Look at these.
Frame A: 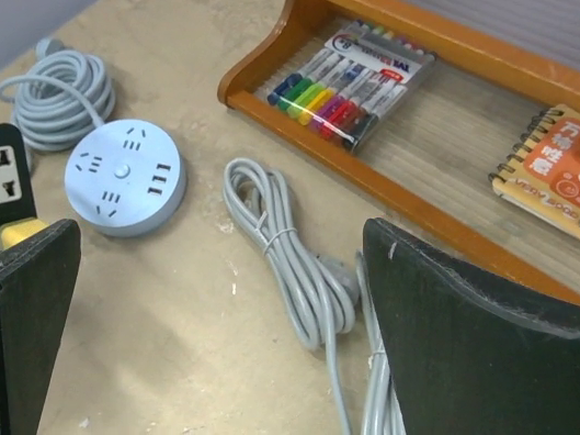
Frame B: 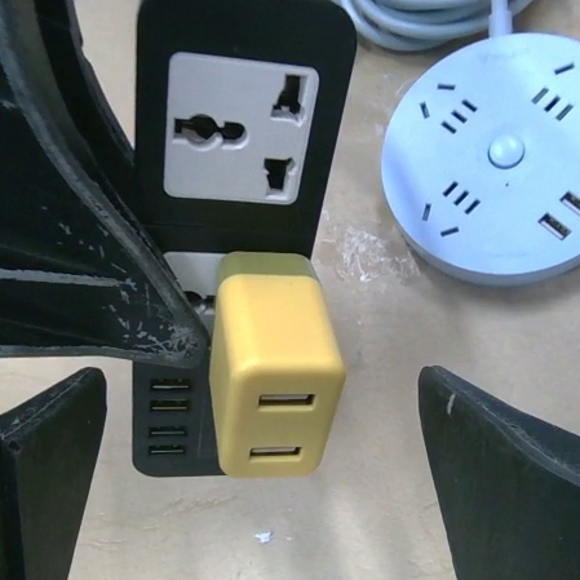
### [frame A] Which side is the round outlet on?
Left.

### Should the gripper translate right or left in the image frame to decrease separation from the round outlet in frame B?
Right.

